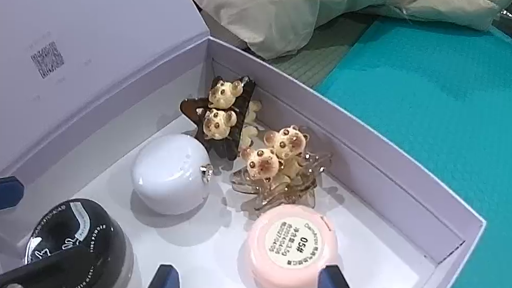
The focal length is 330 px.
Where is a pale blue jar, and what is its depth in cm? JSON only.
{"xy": [172, 173], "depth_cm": 18.0}
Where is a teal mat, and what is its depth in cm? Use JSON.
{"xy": [434, 139], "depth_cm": 22.7}
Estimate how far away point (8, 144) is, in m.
0.17
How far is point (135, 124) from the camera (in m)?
0.23
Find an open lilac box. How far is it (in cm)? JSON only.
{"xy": [456, 223], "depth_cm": 13.8}
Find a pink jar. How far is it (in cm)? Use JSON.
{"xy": [293, 249], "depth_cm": 16.2}
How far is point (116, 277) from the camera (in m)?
0.17
